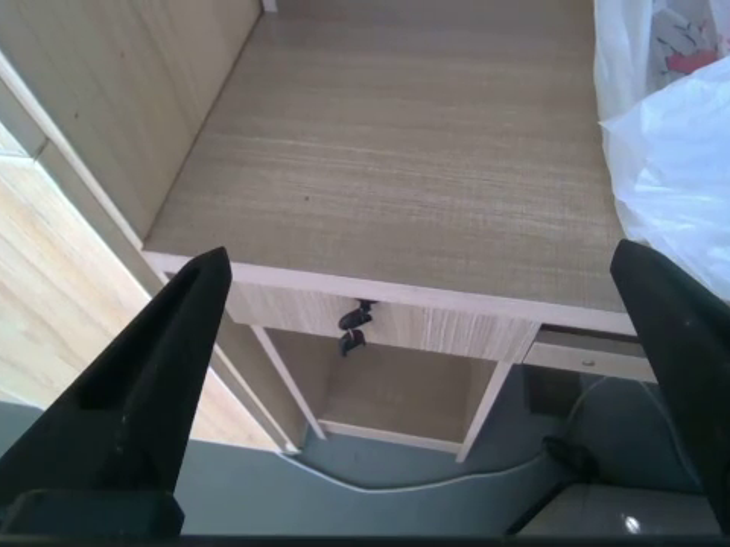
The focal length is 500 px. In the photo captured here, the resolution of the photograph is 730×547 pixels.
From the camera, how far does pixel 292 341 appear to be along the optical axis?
0.662 m

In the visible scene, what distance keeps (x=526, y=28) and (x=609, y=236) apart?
0.876 feet

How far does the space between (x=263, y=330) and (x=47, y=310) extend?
0.208 m

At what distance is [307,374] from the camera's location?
766mm

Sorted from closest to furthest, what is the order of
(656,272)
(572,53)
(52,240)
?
(656,272)
(52,240)
(572,53)

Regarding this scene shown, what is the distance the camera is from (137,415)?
8.0 cm

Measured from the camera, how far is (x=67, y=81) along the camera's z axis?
290 millimetres

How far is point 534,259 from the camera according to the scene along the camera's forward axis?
35.7 cm

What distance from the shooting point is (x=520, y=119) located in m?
0.436

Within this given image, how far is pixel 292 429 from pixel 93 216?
0.623 metres

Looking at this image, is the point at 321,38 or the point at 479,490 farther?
the point at 479,490

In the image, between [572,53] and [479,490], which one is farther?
[479,490]

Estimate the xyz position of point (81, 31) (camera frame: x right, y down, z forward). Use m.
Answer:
(-0.167, -0.143, 0.294)

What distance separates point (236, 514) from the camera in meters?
0.908

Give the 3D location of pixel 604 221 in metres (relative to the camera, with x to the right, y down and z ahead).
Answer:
(0.181, -0.040, 0.373)

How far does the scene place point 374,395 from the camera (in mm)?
893

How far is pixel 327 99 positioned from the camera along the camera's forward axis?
46.0cm

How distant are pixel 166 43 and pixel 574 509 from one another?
0.922 m

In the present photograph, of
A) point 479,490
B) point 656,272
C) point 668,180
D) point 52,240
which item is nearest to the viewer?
point 656,272

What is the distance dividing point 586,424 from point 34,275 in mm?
935

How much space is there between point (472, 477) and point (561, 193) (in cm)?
69.1

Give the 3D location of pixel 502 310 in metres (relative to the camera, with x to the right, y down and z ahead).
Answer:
(0.098, 0.027, 0.352)

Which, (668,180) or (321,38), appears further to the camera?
(321,38)
